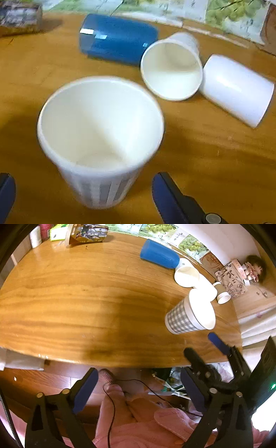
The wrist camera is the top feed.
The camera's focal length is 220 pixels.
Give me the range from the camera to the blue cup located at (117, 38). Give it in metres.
0.269 metres
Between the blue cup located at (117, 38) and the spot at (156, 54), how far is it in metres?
0.061 metres
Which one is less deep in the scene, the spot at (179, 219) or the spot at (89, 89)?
the spot at (179, 219)
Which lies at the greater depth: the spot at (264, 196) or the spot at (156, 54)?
the spot at (156, 54)
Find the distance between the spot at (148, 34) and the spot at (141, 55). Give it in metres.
0.029 metres
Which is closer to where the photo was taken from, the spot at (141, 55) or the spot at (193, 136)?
the spot at (193, 136)
